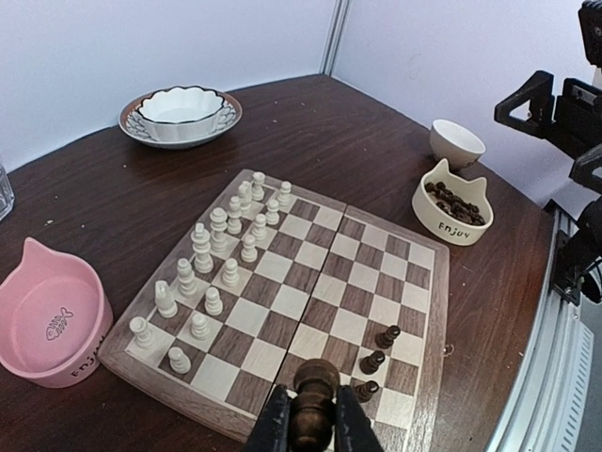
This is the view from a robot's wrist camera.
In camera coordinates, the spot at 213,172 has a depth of 425 mm.
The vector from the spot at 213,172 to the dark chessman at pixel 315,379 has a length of 381 mm.
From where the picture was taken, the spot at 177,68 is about 518 mm away.
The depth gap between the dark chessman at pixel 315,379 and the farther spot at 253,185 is 287 mm.
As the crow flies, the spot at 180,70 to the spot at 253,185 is 350 mm.
